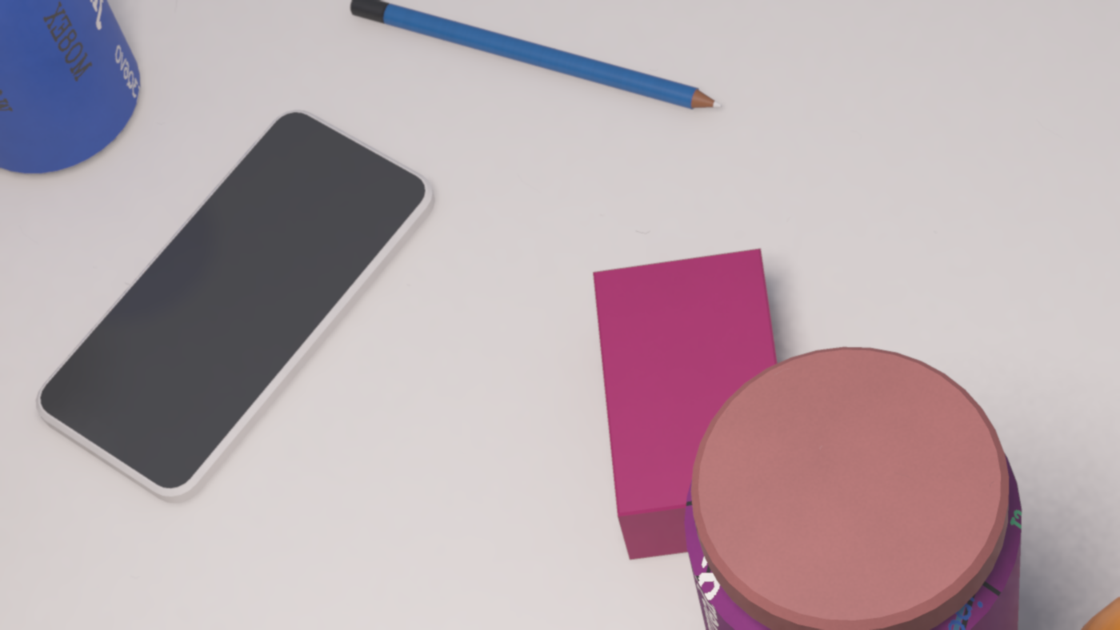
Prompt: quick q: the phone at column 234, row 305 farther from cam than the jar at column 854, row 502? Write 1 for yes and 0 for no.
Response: 1

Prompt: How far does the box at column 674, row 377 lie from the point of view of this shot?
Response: I'd say 790 mm.

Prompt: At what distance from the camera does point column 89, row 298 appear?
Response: Somewhere near 875 mm.

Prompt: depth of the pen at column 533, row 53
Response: About 891 mm from the camera.

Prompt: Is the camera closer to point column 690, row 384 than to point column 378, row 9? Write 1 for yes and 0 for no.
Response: 1

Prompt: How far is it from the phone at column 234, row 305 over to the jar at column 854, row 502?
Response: It comes to 295 mm.

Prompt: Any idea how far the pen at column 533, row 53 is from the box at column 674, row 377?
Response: About 156 mm, straight-line.

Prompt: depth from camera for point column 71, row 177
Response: Point column 71, row 177 sits about 901 mm away.

